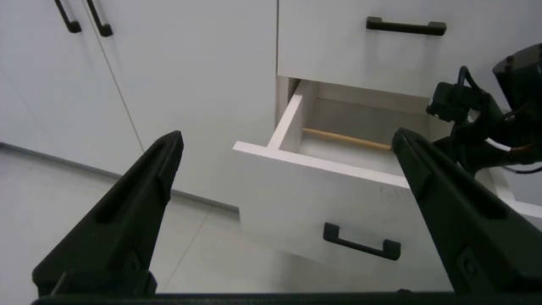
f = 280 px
distance from camera to the spot at pixel (510,49)?
a. 156.6 centimetres
b. 37.1 centimetres
c. 18.0 centimetres
d. 76.2 centimetres
b
please estimate depth for the spot at pixel (295,265)
a. 119.1 centimetres
b. 74.1 centimetres
b
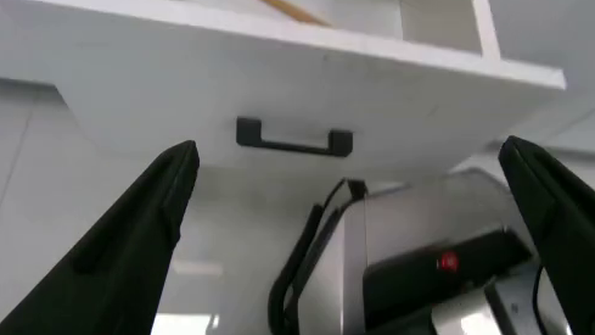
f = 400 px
distance from camera to the spot at pixel (504,0)?
a. 48.1 centimetres
b. 18.9 centimetres
c. 30.1 centimetres
d. 11.8 centimetres
a
please estimate depth for the spot at pixel (324,280)
a. 32.6 centimetres
b. 54.2 centimetres
b
